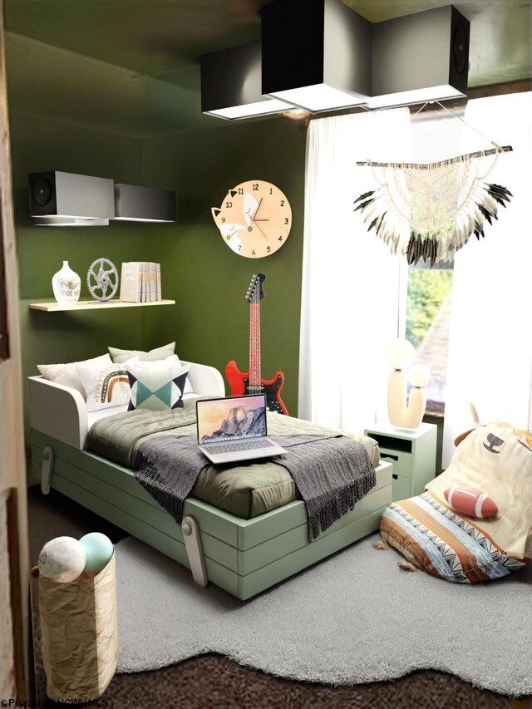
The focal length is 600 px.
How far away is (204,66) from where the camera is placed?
10.3 feet

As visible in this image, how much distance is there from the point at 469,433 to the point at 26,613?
9.83 feet

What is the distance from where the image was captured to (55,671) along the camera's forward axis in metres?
1.97

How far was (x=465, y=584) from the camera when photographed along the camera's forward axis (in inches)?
106

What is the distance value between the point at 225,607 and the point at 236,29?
2.55m

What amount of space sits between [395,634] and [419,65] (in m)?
2.45

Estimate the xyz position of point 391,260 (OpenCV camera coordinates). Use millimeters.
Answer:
(804, -600, 3811)

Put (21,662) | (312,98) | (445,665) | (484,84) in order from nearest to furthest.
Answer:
(21,662)
(445,665)
(312,98)
(484,84)

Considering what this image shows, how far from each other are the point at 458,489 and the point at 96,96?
3048 mm

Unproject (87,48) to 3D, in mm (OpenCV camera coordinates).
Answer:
(-853, -1464, 2855)

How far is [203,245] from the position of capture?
462cm

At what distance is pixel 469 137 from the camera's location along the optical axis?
3.40 metres

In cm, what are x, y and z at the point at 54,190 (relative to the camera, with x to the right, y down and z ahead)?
(-130, -100, 366)

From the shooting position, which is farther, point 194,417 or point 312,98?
point 194,417

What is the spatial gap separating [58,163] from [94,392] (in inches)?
64.9

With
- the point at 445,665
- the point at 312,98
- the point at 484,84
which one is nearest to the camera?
the point at 445,665

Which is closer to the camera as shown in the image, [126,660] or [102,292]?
[126,660]

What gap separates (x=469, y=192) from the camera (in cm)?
328

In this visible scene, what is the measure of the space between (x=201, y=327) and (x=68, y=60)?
85.9 inches

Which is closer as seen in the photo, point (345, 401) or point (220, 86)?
point (220, 86)

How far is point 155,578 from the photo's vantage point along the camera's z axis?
2.74 m

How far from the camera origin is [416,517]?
2967 mm

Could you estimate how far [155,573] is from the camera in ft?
9.16
